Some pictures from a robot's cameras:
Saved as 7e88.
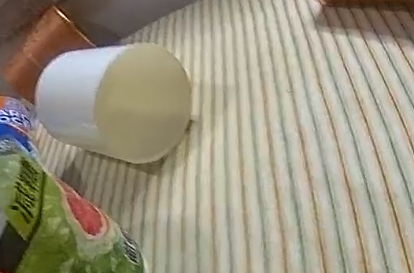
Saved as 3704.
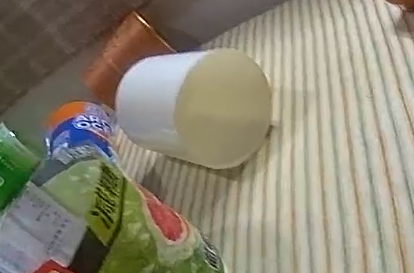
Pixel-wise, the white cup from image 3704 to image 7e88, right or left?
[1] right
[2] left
2
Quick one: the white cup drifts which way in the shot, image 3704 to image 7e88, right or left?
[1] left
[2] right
1
